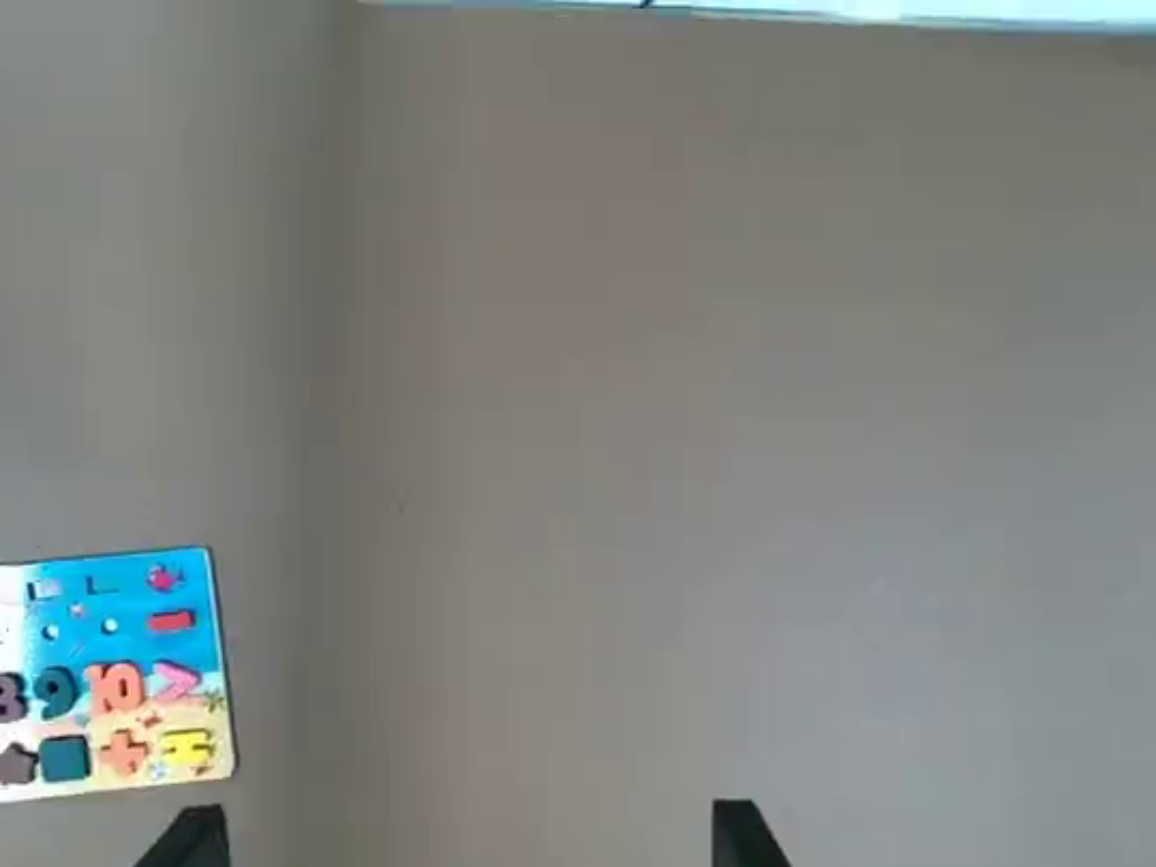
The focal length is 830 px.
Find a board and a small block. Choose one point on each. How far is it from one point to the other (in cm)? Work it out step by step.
Board: pixel (9, 683), depth ≈ 61.9 cm
Small block: pixel (65, 761), depth ≈ 62.5 cm
Gap across the image ≈ 7.1 cm
Depth gap = 62.5 - 61.9 = 0.6 cm
Straight-line distance = √(gap across the image² + depth gap²) = √(7.1² + 0.6²) = 7.1 cm
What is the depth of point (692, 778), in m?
0.650
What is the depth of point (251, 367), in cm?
62.2
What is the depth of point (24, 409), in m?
0.616
